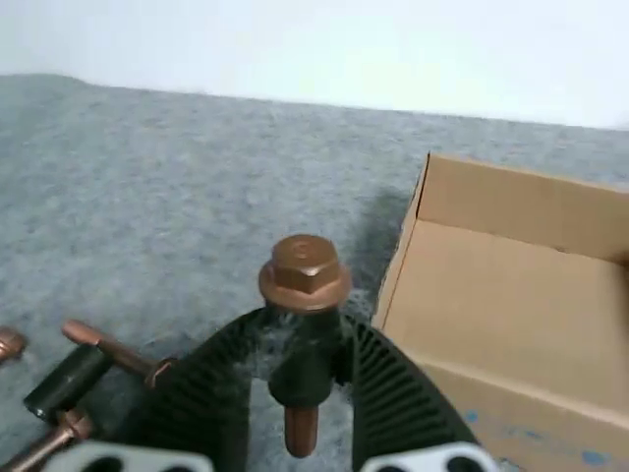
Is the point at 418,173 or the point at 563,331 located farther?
the point at 418,173

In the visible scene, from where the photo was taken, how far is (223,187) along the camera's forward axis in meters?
0.323

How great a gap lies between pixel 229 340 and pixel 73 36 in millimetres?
434

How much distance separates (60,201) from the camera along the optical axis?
0.307 metres

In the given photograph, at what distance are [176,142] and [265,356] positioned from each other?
30.4 centimetres

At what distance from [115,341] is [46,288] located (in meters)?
0.065

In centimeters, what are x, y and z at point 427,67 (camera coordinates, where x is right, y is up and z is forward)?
(8.9, 15.0, 39.4)

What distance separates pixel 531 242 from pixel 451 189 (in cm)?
6.1

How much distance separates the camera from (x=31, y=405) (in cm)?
18.3

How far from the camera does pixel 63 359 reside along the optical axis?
0.703ft

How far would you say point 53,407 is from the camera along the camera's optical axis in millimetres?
186

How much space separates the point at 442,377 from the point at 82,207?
26.1 centimetres

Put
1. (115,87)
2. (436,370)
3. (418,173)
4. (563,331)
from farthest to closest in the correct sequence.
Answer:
(115,87), (418,173), (563,331), (436,370)

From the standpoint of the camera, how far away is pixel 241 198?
315 millimetres

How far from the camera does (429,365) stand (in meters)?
0.156

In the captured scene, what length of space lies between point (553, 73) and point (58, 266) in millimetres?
407

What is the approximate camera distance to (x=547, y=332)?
0.231 metres

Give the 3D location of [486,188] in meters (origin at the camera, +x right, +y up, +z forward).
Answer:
(0.096, 0.029, 0.266)

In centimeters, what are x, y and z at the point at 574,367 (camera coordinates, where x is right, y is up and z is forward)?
(12.0, -6.3, 21.5)

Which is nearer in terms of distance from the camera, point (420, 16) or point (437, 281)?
point (437, 281)

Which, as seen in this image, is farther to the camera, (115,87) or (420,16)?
(115,87)

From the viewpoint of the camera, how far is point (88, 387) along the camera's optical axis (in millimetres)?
200

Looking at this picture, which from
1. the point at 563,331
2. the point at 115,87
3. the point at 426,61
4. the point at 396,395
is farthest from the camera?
the point at 115,87
